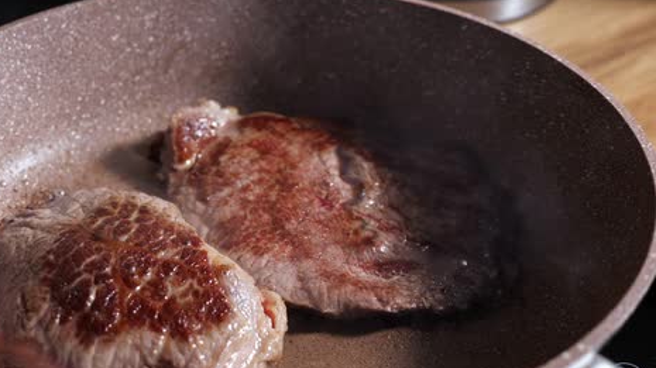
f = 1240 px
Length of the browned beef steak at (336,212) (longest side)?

0.130 m

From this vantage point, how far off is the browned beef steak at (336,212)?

0.455 m

